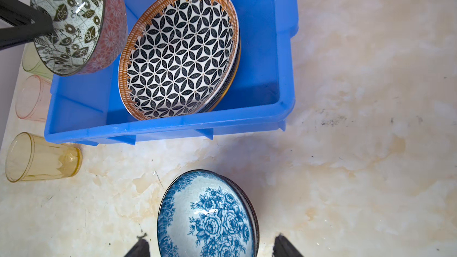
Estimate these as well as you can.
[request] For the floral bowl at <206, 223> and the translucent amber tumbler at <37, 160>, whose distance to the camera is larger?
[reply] translucent amber tumbler
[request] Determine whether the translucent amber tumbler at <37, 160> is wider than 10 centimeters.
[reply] No.
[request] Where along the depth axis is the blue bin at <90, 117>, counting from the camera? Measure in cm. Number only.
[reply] 34.6
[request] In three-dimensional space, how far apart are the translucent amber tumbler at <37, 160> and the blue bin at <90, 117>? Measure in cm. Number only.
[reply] 10.6
